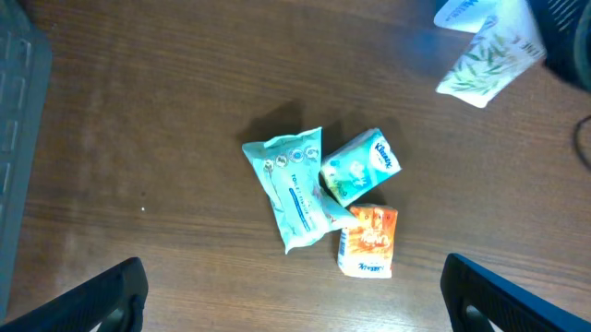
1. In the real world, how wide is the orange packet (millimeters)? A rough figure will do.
56
